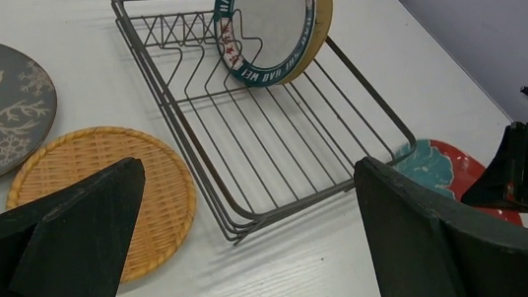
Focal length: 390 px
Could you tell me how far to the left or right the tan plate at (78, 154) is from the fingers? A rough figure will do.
19 centimeters left
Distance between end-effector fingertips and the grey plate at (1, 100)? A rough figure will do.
40 centimeters
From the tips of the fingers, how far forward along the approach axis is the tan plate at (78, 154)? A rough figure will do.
15 centimeters
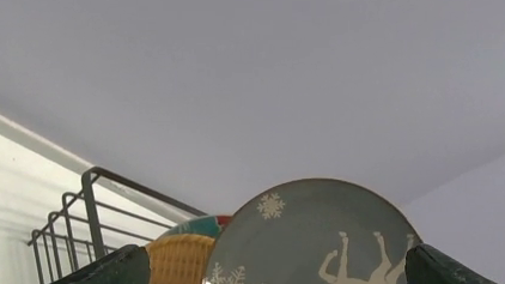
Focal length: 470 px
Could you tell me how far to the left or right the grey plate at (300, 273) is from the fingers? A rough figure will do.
1 centimeter right
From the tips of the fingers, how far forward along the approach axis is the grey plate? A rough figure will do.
13 centimeters
